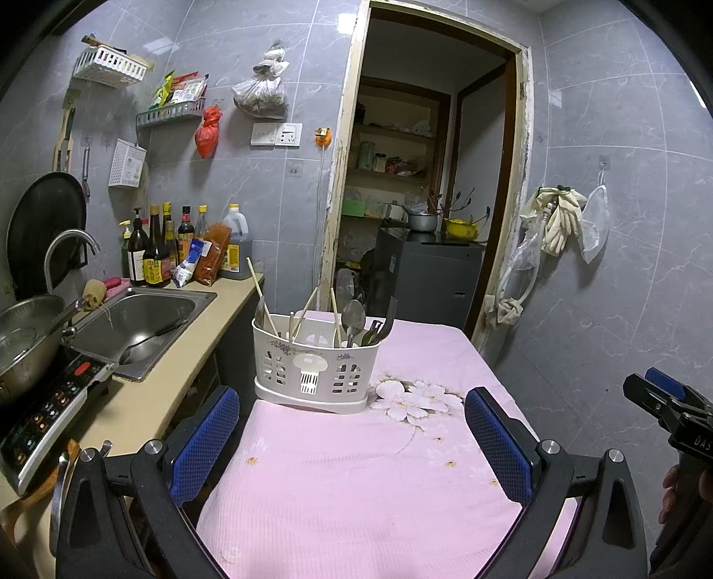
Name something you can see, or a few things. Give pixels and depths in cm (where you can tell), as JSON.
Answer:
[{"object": "pink flowered tablecloth", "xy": [356, 480], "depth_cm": 29.8}, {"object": "induction cooker", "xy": [48, 414]}, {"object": "steel sink", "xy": [133, 321], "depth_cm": 66.1}, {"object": "white plastic utensil caddy", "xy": [314, 363], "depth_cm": 36.9}, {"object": "open doorway", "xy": [424, 200], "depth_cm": 204.2}]

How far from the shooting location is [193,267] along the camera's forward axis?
2.543 ft

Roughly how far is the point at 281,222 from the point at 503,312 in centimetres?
88.7

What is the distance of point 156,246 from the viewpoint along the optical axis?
68.2 centimetres

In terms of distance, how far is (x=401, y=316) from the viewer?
1466 millimetres

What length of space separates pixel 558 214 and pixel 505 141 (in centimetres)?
43.4

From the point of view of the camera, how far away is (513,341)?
106.1cm

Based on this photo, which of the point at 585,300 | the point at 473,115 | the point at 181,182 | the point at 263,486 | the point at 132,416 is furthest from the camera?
the point at 473,115

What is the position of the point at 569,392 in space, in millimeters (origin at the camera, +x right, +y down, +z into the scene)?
(738, 278, 685)

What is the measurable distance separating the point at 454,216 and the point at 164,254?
6.015ft

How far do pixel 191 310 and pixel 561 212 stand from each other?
122.9cm

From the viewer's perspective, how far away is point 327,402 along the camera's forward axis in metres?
0.40

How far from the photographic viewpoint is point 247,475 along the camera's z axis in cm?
27.8

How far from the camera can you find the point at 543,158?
0.80m

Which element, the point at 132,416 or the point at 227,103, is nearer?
the point at 132,416

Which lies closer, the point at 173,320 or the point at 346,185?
the point at 173,320

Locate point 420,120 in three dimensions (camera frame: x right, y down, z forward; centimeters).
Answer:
(56.4, -157.9, 184.0)

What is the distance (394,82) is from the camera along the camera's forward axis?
1.60 meters
